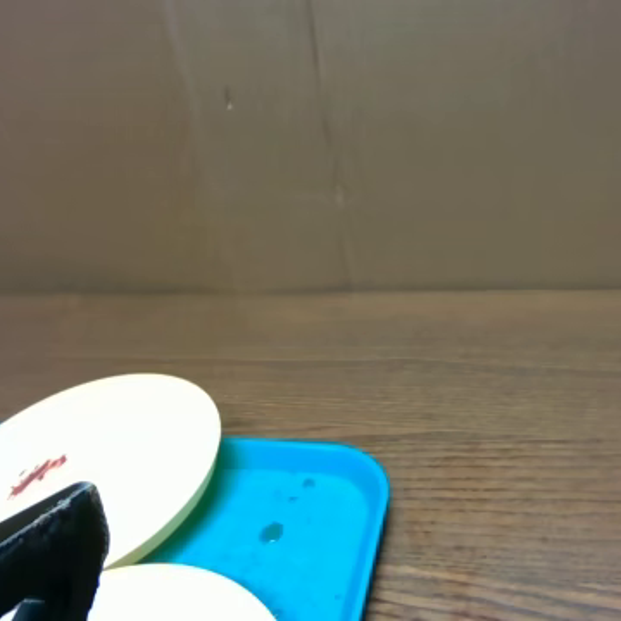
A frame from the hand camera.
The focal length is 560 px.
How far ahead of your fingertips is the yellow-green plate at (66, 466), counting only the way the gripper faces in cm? 23.2
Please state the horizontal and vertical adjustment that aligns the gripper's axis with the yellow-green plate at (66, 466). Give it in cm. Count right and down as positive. -21.3, 18.9
